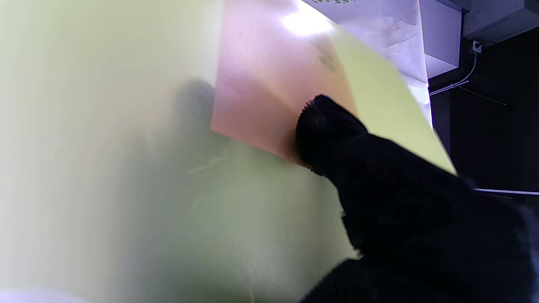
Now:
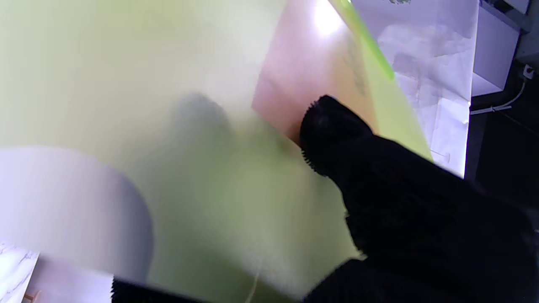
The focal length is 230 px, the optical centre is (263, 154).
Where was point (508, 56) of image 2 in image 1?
[455, 35]
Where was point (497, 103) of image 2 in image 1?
[455, 79]
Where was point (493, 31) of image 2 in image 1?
[438, 14]
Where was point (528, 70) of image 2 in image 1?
[476, 45]
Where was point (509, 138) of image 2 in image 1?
[473, 110]
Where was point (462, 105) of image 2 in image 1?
[421, 87]
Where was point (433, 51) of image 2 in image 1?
[384, 41]
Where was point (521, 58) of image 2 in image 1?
[468, 35]
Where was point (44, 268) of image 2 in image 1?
out of view
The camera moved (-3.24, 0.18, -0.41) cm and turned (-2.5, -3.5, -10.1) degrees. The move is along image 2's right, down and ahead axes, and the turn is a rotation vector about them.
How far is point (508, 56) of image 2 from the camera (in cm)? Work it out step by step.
Match in image 1: (455, 35)
Lens distortion: too large to triangulate
Depth by eye ≈ 168.3 cm
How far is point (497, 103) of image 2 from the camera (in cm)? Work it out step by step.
Match in image 1: (455, 79)
Lens distortion: small
Corrected for the turn = (455, 79) rotated by (2.5, 3.5, 10.1) degrees = (495, 102)
Parallax in x = 495 - 497 = -2 px, too small to triangulate
Depth by eye ≈ 182.2 cm
